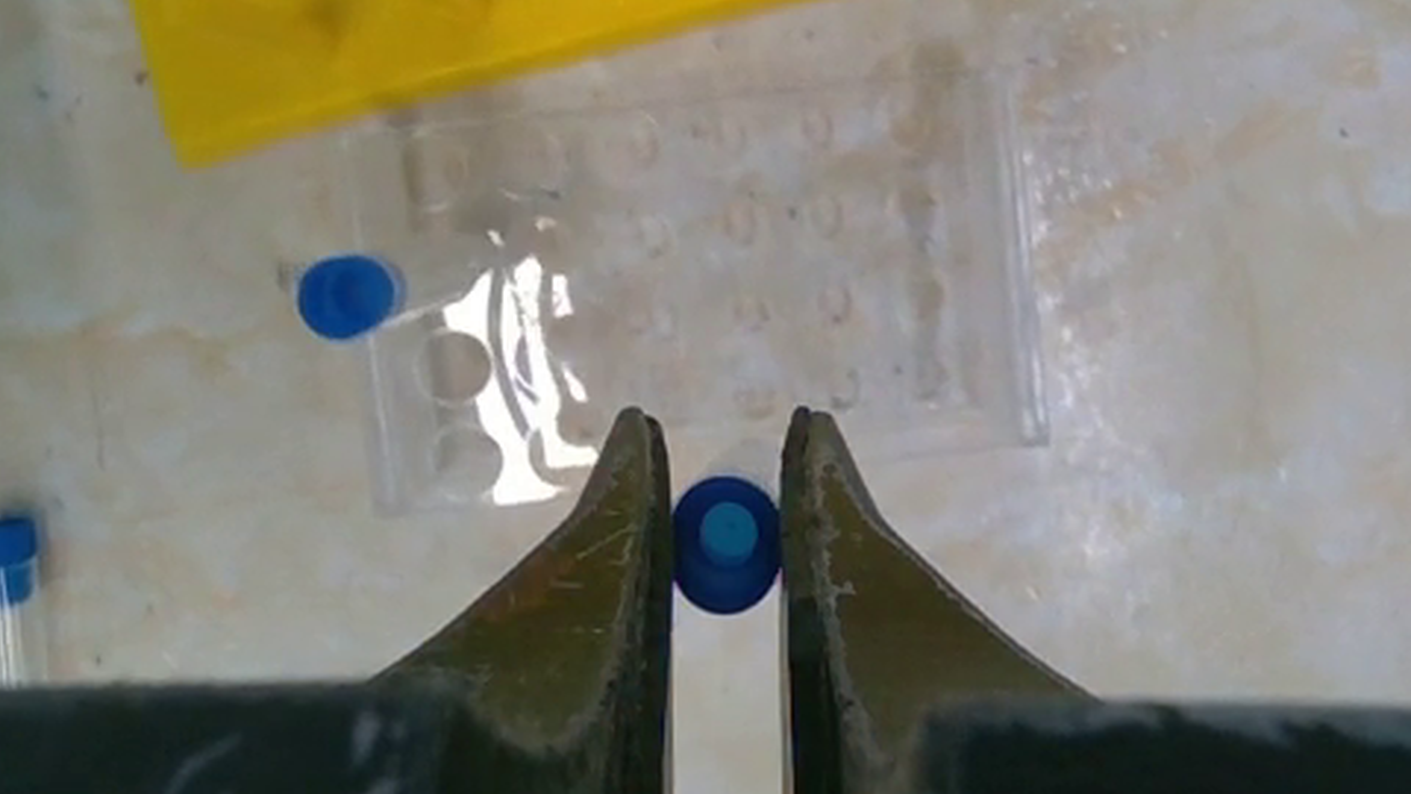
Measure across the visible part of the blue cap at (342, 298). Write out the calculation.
True span ≈ 1.5 cm
Opposite edges: (298, 298), (401, 298)
Span in pixels = 401 - 298 = 103 px
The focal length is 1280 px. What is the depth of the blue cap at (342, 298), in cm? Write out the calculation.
Depth = focal length × true span / span in pixels = 1280 × 1.5 / 103 = 18.6 cm
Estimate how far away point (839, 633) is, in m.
0.08
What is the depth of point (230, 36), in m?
0.26
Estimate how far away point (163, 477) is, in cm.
27.9
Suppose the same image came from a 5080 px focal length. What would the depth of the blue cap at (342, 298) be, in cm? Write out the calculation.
Depth = focal length × true span / span in pixels = 5080 × 1.5 / 103 = 74.0 cm
